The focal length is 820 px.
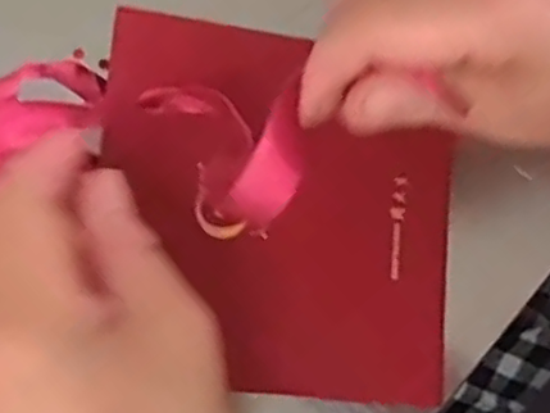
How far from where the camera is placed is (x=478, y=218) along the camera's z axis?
1.208 feet

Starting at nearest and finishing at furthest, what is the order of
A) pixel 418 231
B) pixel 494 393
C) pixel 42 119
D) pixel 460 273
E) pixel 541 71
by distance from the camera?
pixel 541 71 → pixel 42 119 → pixel 418 231 → pixel 460 273 → pixel 494 393

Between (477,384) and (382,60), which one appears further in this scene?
(477,384)

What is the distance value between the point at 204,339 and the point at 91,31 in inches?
13.46

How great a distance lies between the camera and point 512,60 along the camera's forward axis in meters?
0.226

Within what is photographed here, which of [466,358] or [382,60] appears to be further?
[466,358]

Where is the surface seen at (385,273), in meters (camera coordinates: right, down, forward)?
(0.044, 0.027, 0.324)

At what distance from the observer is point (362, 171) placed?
1.079 ft

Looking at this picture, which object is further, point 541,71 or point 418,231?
point 418,231

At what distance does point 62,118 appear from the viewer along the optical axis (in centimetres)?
29.8

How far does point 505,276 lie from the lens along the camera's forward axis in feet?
1.171

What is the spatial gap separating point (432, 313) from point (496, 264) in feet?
0.175

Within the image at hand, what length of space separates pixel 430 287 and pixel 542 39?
0.425 feet

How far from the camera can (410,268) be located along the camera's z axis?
1.069 ft

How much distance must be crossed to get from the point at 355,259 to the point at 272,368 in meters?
0.054

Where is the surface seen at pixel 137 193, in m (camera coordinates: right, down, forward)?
(-0.051, -0.005, 0.306)

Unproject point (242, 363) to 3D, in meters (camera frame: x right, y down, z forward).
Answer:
(-0.012, 0.059, 0.307)

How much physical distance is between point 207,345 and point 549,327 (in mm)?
280

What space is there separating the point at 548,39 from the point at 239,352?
158mm

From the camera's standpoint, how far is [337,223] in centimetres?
32.4

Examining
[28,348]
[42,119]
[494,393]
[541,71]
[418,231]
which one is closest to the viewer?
[28,348]

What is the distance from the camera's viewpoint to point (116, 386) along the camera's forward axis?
207mm

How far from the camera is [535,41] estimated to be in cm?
22.3
